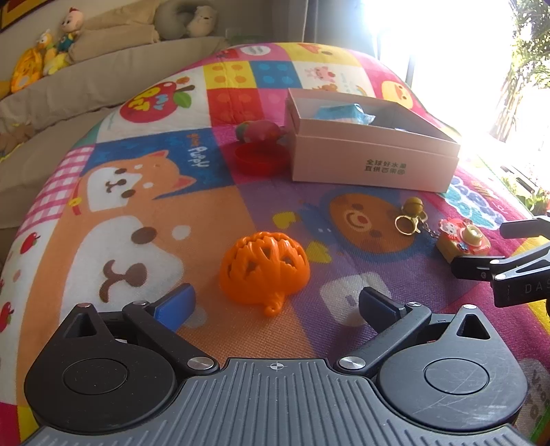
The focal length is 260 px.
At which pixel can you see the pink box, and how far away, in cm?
(375, 161), 24.8 cm

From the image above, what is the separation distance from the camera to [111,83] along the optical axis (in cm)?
86.1

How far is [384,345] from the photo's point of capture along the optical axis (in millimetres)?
69

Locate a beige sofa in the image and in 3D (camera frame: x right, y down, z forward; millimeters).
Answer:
(102, 78), at (-795, -682, 835)

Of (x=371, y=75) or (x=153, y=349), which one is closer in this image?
(x=153, y=349)

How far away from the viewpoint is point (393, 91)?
22.27 inches

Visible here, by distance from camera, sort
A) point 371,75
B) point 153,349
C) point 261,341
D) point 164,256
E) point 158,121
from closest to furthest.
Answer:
1. point 153,349
2. point 261,341
3. point 164,256
4. point 158,121
5. point 371,75

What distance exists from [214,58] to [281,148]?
351 millimetres

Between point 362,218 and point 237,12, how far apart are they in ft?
4.534

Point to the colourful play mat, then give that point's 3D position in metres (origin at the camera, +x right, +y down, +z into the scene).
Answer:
[192, 213], at (-0.074, -0.012, 0.221)

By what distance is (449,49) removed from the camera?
161.5 cm

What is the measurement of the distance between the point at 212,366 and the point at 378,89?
2.246 ft

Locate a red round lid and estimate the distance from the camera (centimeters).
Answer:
(258, 159), 29.5 centimeters

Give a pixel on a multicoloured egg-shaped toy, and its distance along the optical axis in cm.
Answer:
(258, 130), 31.6 cm

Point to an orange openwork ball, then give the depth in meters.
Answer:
[265, 271], 0.145 meters

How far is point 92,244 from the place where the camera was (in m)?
0.178

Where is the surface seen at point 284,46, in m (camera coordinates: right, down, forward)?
(0.021, -0.457, 0.536)

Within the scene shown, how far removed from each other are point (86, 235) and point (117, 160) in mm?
160

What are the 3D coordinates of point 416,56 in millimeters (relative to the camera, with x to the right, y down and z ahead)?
(1530, -1851, 2020)

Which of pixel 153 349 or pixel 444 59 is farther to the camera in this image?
pixel 444 59

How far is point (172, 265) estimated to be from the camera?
0.566 ft

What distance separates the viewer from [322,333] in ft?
0.456

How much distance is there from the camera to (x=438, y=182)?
0.864 feet
